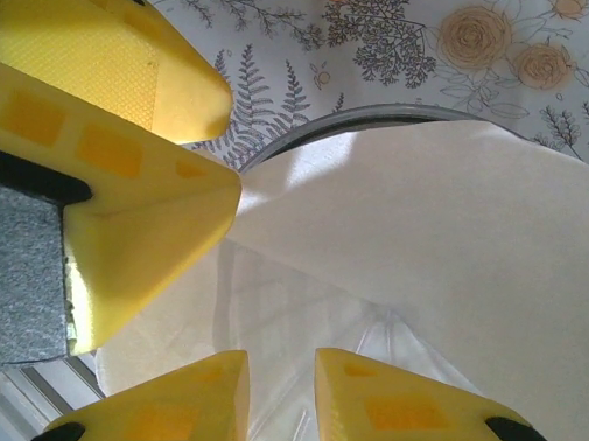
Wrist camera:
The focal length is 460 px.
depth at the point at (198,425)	64 mm
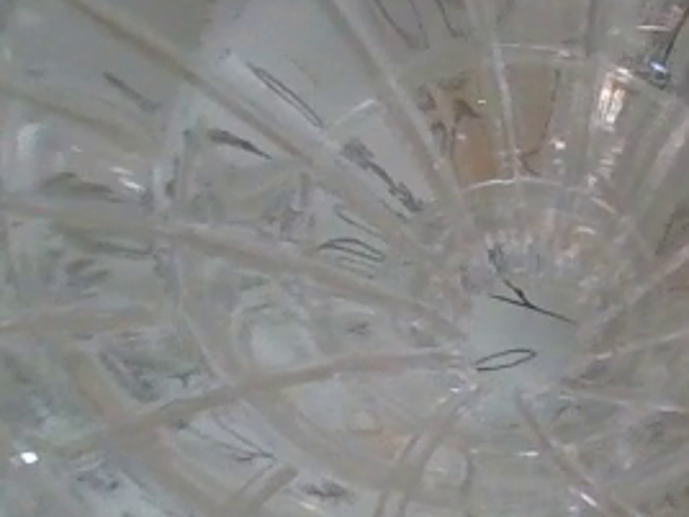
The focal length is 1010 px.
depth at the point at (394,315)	155 mm
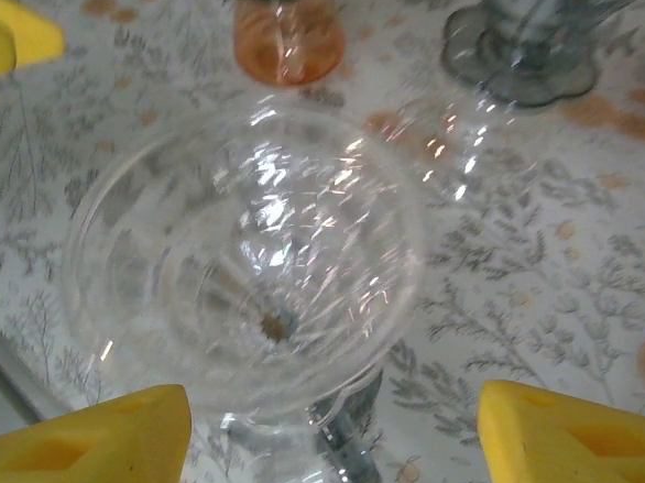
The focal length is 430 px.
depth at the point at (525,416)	74 mm
